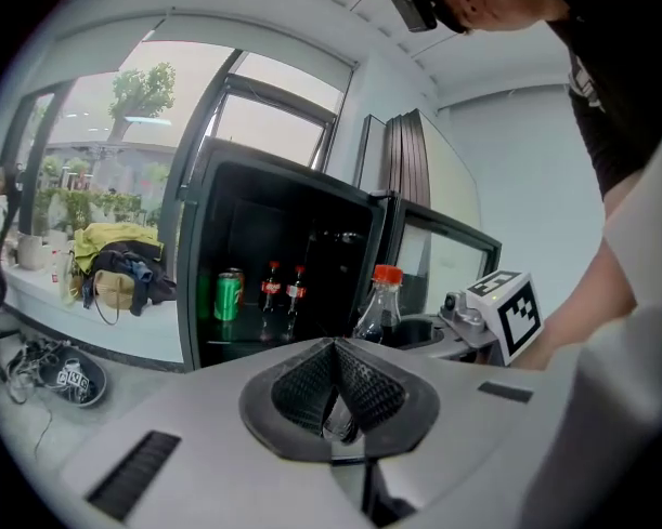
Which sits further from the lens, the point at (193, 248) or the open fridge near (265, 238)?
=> The more distant is the open fridge near (265, 238).
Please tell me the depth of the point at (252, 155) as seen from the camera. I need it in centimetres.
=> Depth: 21.5 cm.
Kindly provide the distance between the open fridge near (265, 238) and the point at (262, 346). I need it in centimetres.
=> 33.6 cm
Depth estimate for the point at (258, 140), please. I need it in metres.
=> About 0.946 m from the camera.
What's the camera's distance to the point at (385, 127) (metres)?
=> Its depth is about 0.850 m.
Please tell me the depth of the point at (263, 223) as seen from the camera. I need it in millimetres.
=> Depth: 507 mm.
